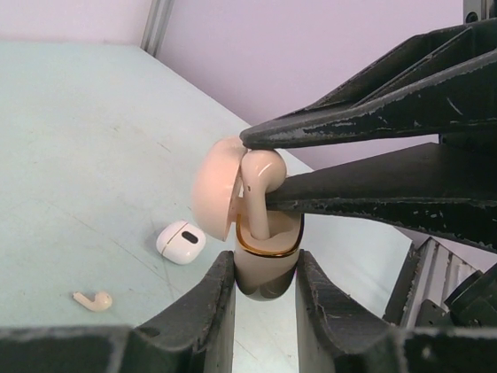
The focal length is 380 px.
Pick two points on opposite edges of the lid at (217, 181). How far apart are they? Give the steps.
Actual size ≈ 3.3 cm
Endpoints: (210, 235), (224, 138)
Apparent size = √((224 - 210)² + (235 - 138)²) = 98 px
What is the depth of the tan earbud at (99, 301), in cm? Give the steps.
Actual size ≈ 2.8 cm
Endpoints: (77, 301), (112, 301)
Apparent size = 112 - 77 = 35 px
Depth = focal length × actual size / apparent size = 380 × 2.8 / 35 = 30.4 cm
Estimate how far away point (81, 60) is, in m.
0.654
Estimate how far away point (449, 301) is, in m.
0.405
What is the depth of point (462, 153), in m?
0.127
